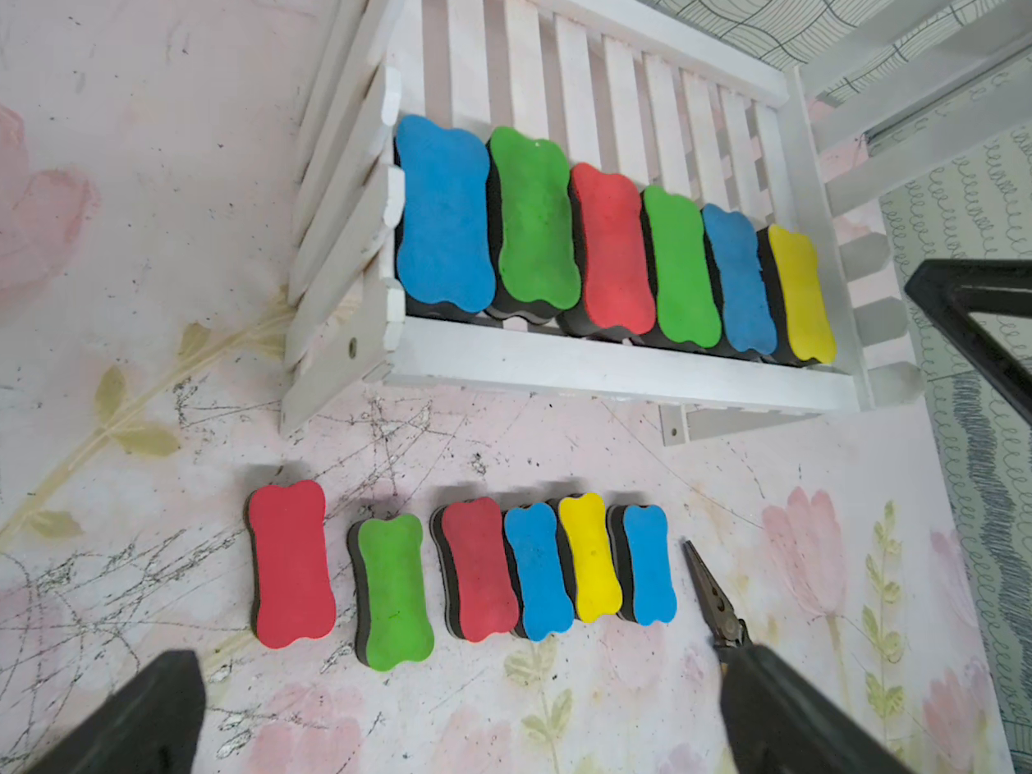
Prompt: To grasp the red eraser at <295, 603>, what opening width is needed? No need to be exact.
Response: ~0.03 metres

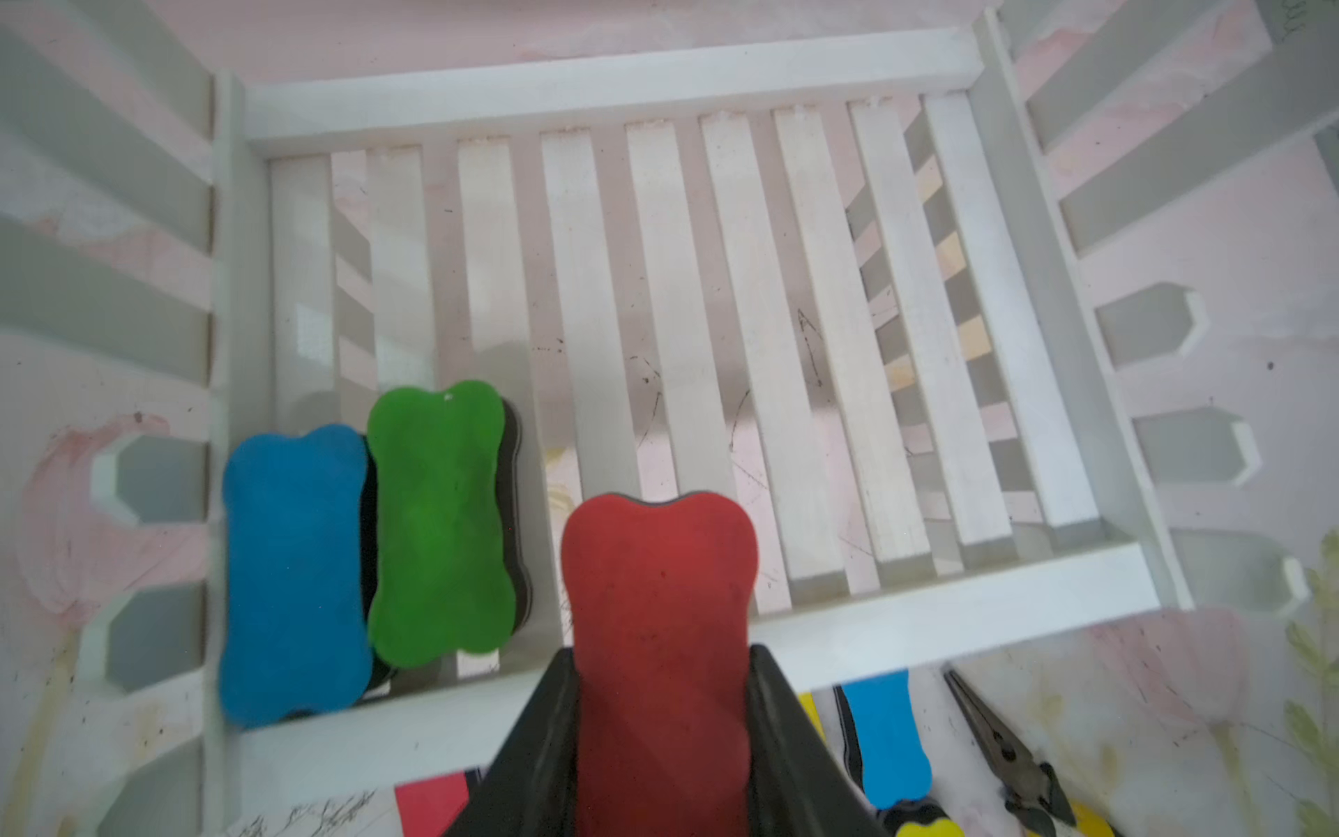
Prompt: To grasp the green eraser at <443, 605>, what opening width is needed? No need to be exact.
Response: ~0.03 metres

